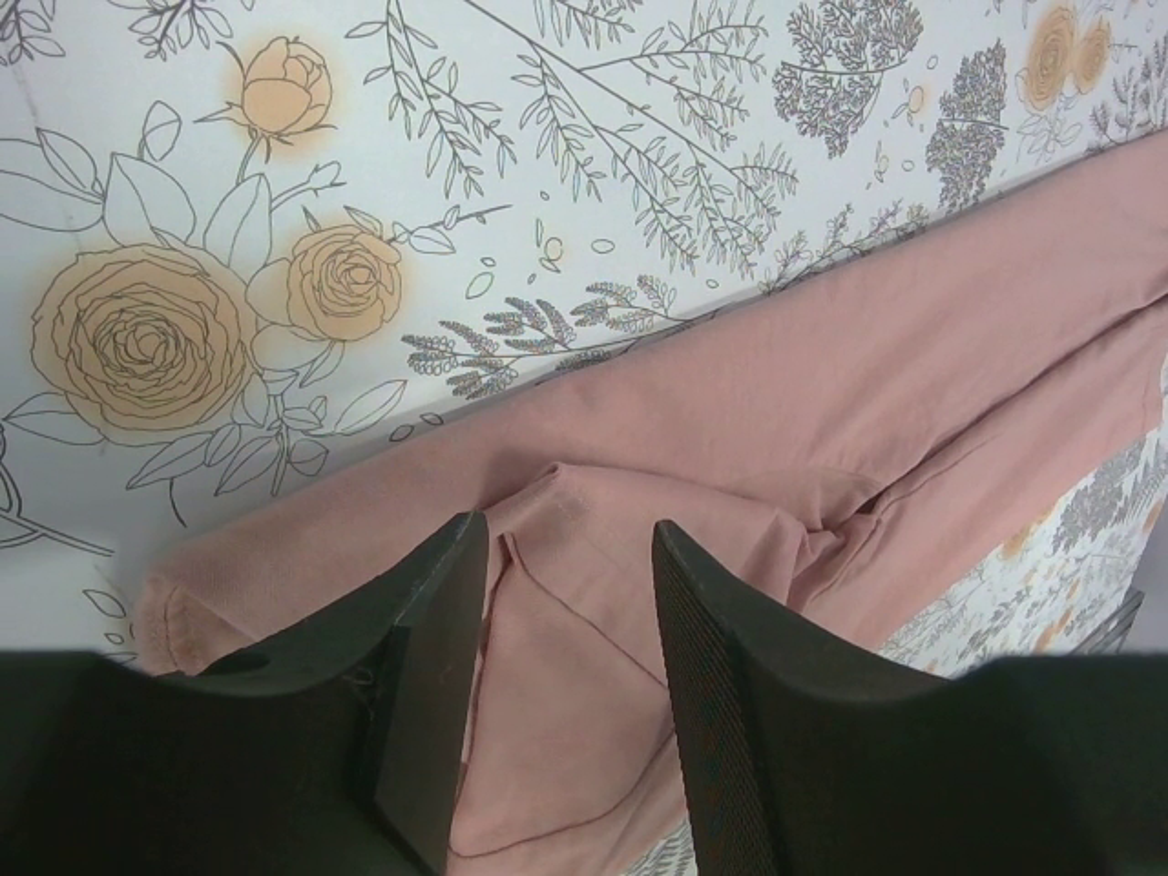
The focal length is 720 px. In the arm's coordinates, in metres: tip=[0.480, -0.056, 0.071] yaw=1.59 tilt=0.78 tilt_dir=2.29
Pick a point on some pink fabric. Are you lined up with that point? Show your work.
Pink fabric: at (858, 429)
Spot straight below the gripper: (463, 462)
Error right in the image ≈ 0.191 m
Error up in the image ≈ -0.040 m, after correcting for the viewing angle (in raw pixels, the point is above the landing spot)
Image right, in the arm's axes = (cos(yaw), sin(yaw)) = (cos(1.59), sin(1.59)) = (-0.019, 1.000)
Image up, in the arm's axes = (-sin(yaw), cos(yaw)) = (-1.000, -0.019)
Move = error right × image right + error up × image up = 0.191 × (-0.019, 1.000) + (-0.040) × (-1.000, -0.019) = (0.036, 0.192) m
Target = tip + move = (0.480, -0.056) + (0.036, 0.192) = (0.516, 0.136) m
Length of the move = √(0.036² + 0.192²) = 0.195 m
Lined up (within 0.02 m)? 0.195 ≥ 0.02, so no
